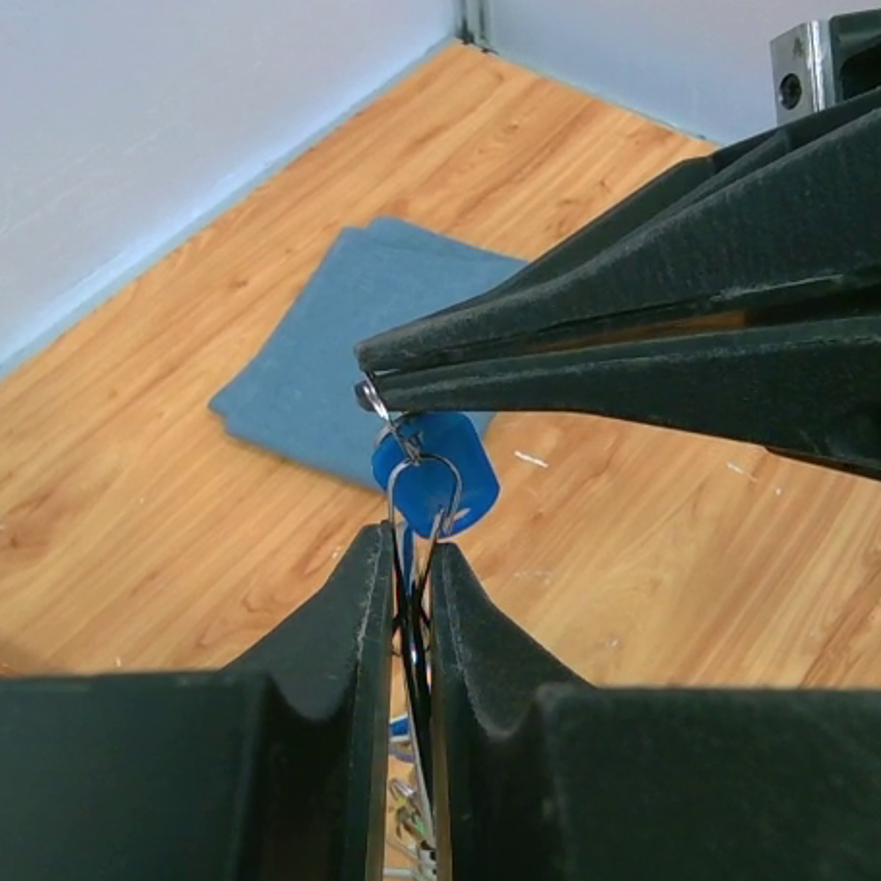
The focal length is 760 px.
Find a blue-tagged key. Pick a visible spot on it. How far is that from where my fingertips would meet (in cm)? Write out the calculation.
Where the fingertips would meet: at (412, 551), depth: about 14.9 cm
Blue-tagged key: at (445, 441), depth: about 14.9 cm
Forward = object depth - fingertip depth = 14.9 - 14.9 = 0.0 cm
Right of the fingertips: about 0.7 cm
Down from the fingertips: about -2.2 cm
Straight-line distance = sqrt(forward^2 + right^2 + down^2) = sqrt(0.0^2 + 0.7^2 + (-2.2)^2) = 2.3 cm
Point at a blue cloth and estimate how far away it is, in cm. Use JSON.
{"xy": [393, 271], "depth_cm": 64.8}
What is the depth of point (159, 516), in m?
0.568
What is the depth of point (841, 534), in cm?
49.8
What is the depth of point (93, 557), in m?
0.557
